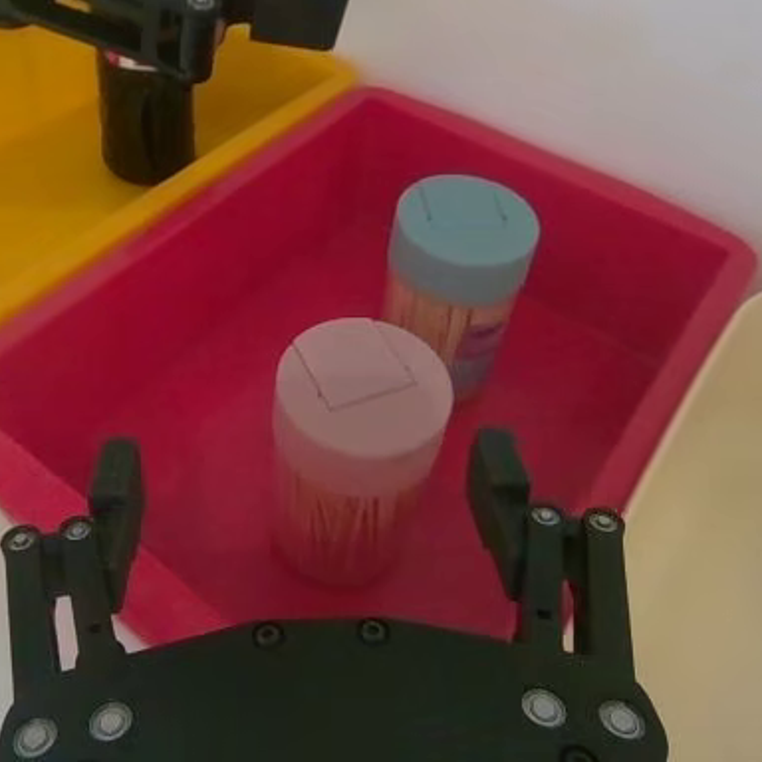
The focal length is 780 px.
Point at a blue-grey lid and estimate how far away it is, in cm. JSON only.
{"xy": [463, 237], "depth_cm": 25.9}
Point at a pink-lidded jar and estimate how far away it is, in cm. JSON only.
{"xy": [362, 409], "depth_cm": 20.8}
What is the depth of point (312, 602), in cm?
25.2
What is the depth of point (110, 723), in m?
0.10
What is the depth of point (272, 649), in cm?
10.9
